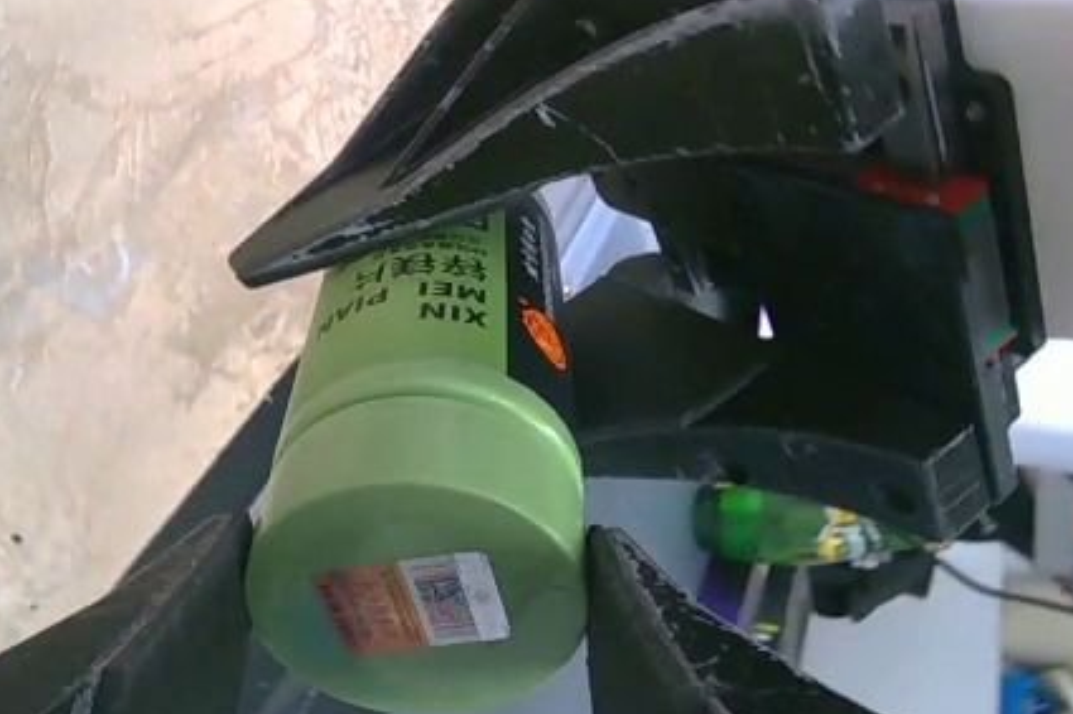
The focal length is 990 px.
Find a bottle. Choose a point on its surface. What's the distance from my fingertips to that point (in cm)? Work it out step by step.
Where the fingertips would meet: at (416, 534), depth: about 14.8 cm
Bottle: at (417, 541), depth: about 13.1 cm
Ahead = object depth - fingertip depth = 13.1 - 14.8 = -1.7 cm
Right of the fingertips: about 0.1 cm
Down from the fingertips: about -0.2 cm
Straight-line distance = sqrt(ahead^2 + right^2 + down^2) = sqrt((-1.7)^2 + 0.1^2 + (-0.2)^2) = 1.7 cm
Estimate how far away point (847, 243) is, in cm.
16.0
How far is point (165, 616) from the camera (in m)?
0.099
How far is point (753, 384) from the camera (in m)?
0.185
